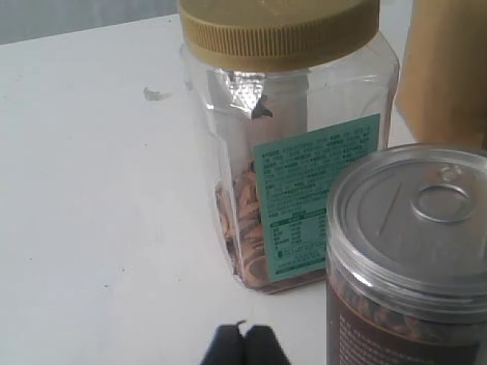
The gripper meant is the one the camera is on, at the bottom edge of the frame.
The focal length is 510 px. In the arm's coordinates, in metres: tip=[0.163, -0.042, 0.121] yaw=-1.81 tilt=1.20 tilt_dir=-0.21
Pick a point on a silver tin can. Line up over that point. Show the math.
Silver tin can: pixel (440, 301)
Spot straight below the gripper: below the picture
Offset right in the picture ≈ 0.057 m
Offset up in the picture ≈ 0.031 m
Picture right, in the arm's axes = (cos(yaw), sin(yaw)) = (cos(-1.81), sin(-1.81)) = (-0.237, -0.972)
Picture up, in the arm's axes = (-sin(yaw), cos(yaw)) = (0.972, -0.237)
Move = offset right × picture right + offset up × picture up = 0.057 × (-0.237, -0.972) + 0.031 × (0.972, -0.237) = (0.017, -0.063) m
New position = tip + move = (0.163, -0.042) + (0.017, -0.063) = (0.180, -0.105) m
Distance to move = √(0.017² + (-0.063)²) = 0.065 m
Already lined up (within 0.02 m)? 0.065 ≥ 0.02, so no
